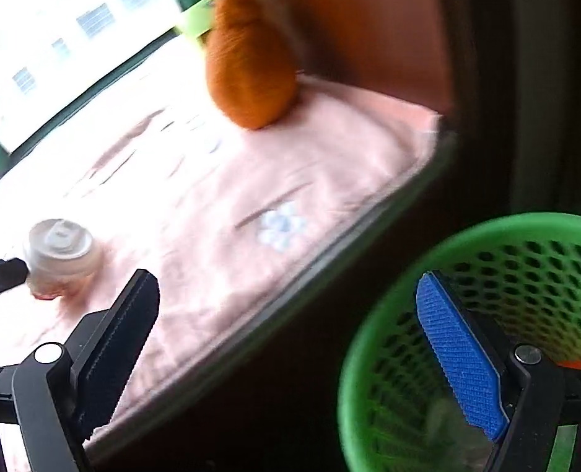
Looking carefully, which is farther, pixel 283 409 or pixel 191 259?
pixel 283 409

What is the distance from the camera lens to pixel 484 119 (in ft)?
0.940

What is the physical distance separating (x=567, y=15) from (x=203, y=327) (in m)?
0.569

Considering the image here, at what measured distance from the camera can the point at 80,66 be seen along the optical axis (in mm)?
736

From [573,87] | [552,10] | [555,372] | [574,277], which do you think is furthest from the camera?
[573,87]

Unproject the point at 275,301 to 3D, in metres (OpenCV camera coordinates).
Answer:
(-0.010, 0.048, 0.276)

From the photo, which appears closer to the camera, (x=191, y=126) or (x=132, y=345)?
(x=132, y=345)

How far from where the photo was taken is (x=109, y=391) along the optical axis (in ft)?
0.267

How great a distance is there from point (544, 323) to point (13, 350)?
1.941 ft

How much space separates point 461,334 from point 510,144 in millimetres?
337

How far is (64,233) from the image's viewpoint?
36.0 centimetres

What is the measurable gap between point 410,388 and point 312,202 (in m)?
0.207

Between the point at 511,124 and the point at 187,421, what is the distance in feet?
1.324

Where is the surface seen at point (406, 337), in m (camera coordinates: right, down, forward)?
(0.101, 0.092, 0.320)

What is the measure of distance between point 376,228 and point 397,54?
146 mm

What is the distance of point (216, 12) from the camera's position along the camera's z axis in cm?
33.5

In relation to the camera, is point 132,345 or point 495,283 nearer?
point 132,345

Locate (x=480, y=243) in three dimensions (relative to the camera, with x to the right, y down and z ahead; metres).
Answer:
(0.164, 0.012, 0.303)

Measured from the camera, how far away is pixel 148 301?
11.1cm

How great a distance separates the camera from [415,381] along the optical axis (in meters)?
0.349

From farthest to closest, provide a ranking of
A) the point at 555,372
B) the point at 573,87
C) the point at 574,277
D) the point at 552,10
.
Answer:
1. the point at 573,87
2. the point at 552,10
3. the point at 574,277
4. the point at 555,372

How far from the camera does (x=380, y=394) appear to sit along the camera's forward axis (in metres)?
0.290

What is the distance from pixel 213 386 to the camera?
0.278 metres
